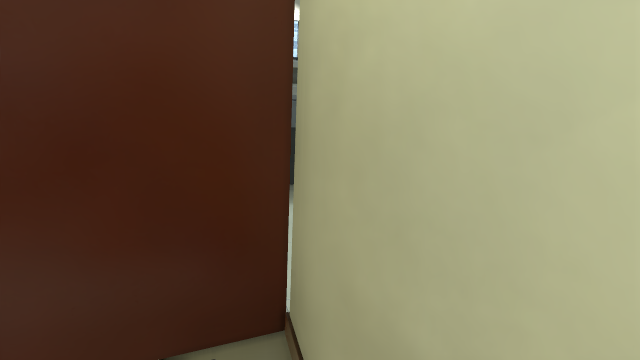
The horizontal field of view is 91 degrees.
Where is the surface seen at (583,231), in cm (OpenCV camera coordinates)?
(17.2, 3.4, 20.6)

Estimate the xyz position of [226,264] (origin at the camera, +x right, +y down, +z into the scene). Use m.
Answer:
(-0.299, 0.270, 1.007)

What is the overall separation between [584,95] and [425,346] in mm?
310

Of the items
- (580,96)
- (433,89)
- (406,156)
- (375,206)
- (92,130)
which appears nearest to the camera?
(580,96)

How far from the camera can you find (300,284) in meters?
0.960

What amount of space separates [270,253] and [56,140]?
645 millimetres

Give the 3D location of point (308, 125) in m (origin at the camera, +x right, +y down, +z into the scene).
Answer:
(-0.029, -0.137, 0.791)

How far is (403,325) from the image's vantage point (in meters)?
0.420

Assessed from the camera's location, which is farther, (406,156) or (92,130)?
(92,130)

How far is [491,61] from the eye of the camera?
26.7cm

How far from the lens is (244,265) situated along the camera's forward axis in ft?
3.383

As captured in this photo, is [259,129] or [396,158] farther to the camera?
[259,129]

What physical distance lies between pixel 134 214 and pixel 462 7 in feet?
2.919

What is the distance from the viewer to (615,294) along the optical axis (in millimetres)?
191

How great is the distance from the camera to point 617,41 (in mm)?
184

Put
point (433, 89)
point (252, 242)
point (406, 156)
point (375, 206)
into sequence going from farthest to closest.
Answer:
point (252, 242) → point (375, 206) → point (406, 156) → point (433, 89)

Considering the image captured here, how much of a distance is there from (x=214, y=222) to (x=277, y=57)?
50.9 centimetres

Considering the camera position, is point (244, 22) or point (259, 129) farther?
point (259, 129)

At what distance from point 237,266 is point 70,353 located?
0.529 metres

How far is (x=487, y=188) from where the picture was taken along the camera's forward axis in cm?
27.8

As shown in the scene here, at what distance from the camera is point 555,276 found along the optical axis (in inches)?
8.87

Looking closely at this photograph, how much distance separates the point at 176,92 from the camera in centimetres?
79.5

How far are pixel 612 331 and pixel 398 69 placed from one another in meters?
0.321
